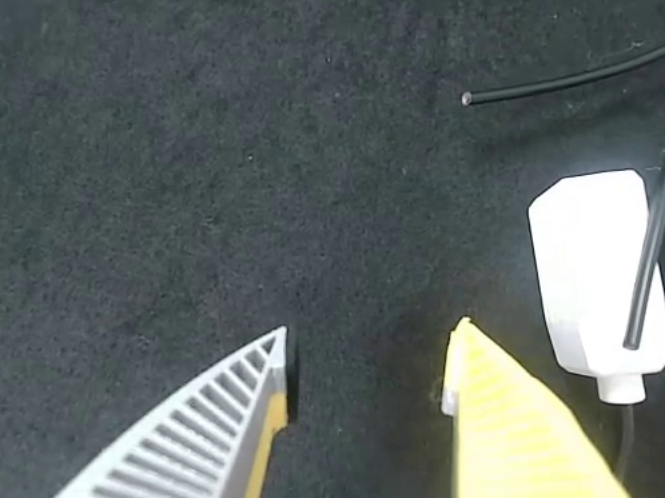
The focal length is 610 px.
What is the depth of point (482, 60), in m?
0.18
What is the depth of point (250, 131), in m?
0.18
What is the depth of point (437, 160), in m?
0.18
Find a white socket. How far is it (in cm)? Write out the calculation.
Position in the image: (593, 275)
Edge pixels: (582, 175), (620, 404)
Apparent size = √((620 - 582)² + (404 - 175)²) = 232 px
True size ≈ 5.7 cm
Depth = focal length · true size / apparent size = 610 · 5.7 / 232 = 15.0 cm
